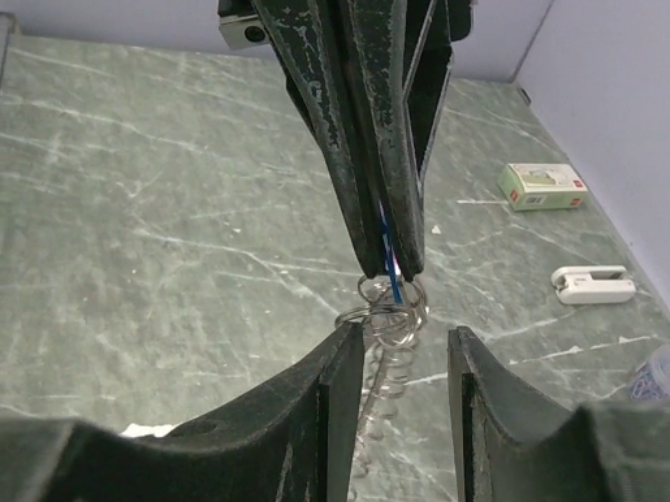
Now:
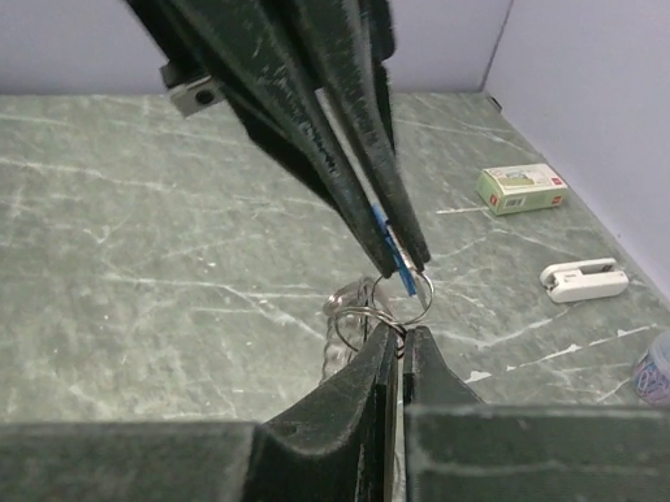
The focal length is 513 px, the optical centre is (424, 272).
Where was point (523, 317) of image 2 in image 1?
[530, 315]
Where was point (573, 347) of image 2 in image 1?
[574, 349]
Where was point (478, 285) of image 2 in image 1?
[490, 278]
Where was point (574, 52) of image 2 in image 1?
[611, 56]
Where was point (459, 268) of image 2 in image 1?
[474, 259]
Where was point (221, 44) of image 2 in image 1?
moved
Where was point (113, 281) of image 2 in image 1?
[143, 237]
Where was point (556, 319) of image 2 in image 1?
[561, 319]
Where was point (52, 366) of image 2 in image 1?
[81, 313]
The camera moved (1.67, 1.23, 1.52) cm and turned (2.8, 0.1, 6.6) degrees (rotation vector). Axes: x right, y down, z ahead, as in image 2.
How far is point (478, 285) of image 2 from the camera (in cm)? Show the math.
Match in image 1: (490, 278)
Lens distortion: small
With the camera's turn undone = (490, 278) rotated by (-2.8, -0.1, -6.6) degrees = (491, 295)
Parallax in x = 491 − 478 = 13 px
Pixels from centre = 491 − 424 = 67 px
Depth = (focal length × move right − pixels from centre × move ahead) / parallax = (513 × 1.67 − 67 × 1.52) / 13 = (856.71 − 101.84) / 13 = 754.87 / 13 = 58.1 cm
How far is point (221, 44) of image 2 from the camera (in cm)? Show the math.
Match in image 1: it moved, so can't triangulate
Estimated depth ≈ 11.7 cm
